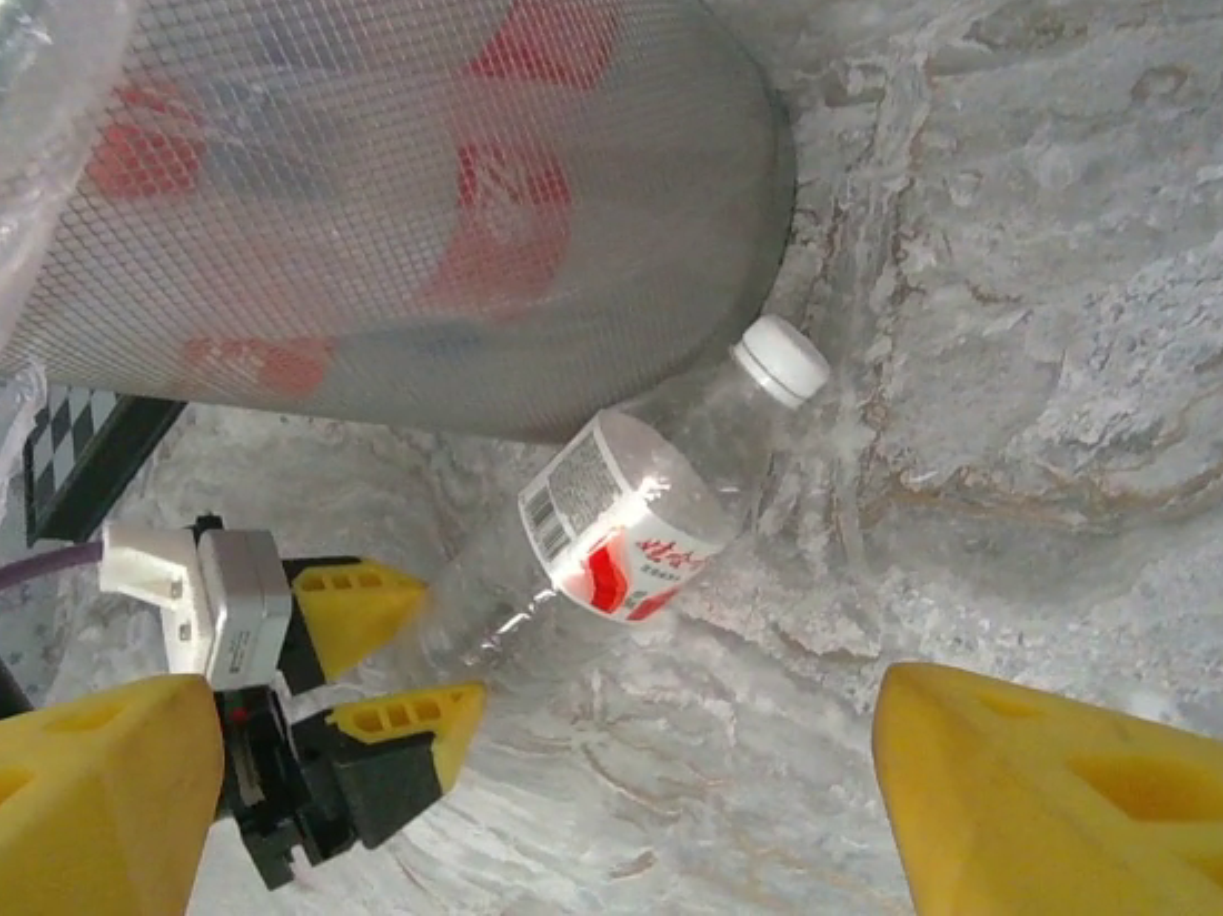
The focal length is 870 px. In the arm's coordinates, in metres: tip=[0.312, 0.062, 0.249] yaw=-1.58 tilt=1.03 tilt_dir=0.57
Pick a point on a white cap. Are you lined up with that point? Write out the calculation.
White cap: at (774, 354)
Spot straight below the gripper: (1077, 698)
Error right in the image ≈ -0.059 m
Error up in the image ≈ 0.112 m
Image right, in the arm's axes = (cos(yaw), sin(yaw)) = (cos(-1.58), sin(-1.58)) = (-0.009, -1.000)
Image up, in the arm's axes = (-sin(yaw), cos(yaw)) = (1.000, -0.009)
Move = error right · image right + error up · image up = -0.059 · (-0.009, -1.000) + 0.112 · (1.000, -0.009) = (0.113, 0.058) m
Goal = tip + move = (0.312, 0.062) + (0.113, 0.058) = (0.425, 0.120) m
Distance to move = √(0.113² + 0.058²) = 0.127 m
Lined up (within 0.02 m)? 0.127 ≥ 0.02, so no
